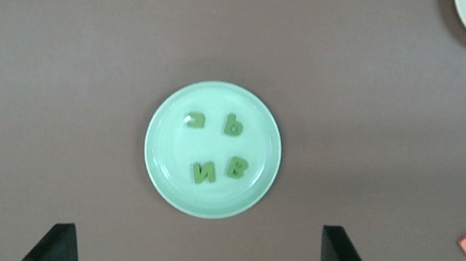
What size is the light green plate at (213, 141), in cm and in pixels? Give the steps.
Actual span ≈ 20.1 cm
Opposite edges: (212, 81), (212, 217)
Apparent span = 217 − 81 = 136 px
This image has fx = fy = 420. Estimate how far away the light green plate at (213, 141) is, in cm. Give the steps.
Distance = focal length × actual span / apparent span = 420 × 20.1 / 136 = 62.1 cm
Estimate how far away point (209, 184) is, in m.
0.627
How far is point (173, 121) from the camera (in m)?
0.625
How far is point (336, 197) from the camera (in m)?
0.642
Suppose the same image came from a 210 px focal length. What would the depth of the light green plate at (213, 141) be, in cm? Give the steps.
Distance = focal length × actual span / apparent span = 210 × 20.1 / 136 = 31.0 cm
